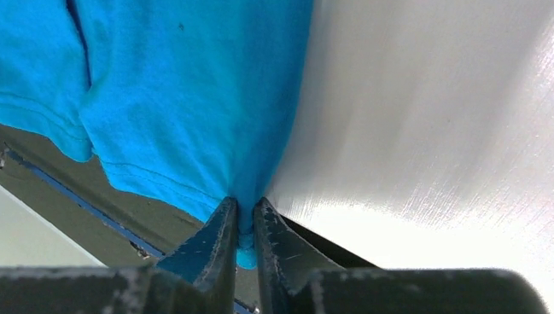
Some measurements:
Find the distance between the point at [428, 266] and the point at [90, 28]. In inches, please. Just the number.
6.2
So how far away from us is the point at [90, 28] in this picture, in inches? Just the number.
5.7
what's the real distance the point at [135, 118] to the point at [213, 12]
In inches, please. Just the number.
2.4
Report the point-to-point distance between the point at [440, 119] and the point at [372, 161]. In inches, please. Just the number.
1.0
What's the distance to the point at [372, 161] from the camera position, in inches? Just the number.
4.7
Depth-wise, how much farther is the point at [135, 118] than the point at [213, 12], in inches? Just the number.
1.5
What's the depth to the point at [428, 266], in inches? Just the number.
5.0
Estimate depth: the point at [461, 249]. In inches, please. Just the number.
4.7
